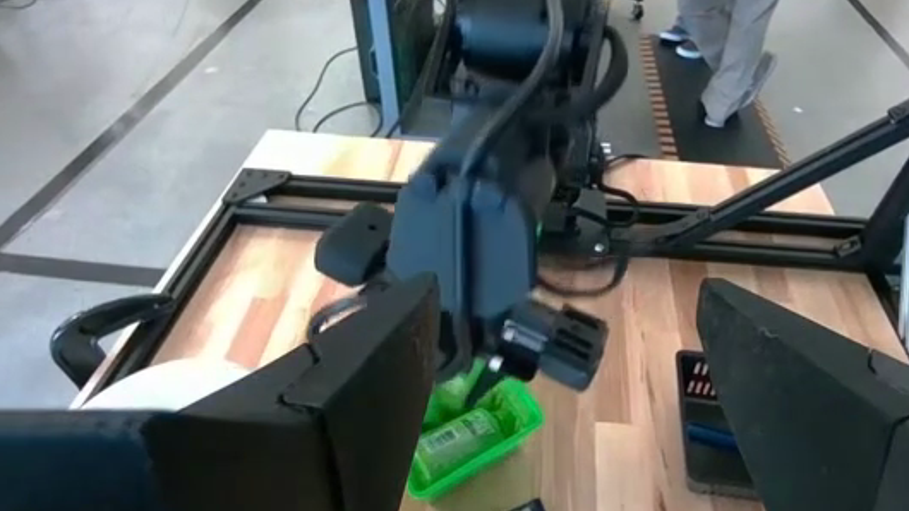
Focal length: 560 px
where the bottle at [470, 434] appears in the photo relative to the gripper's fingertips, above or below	below
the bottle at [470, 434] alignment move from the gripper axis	left by 5.0 centimetres, down by 25.2 centimetres
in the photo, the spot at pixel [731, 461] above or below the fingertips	below
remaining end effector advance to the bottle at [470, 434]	24.9 centimetres
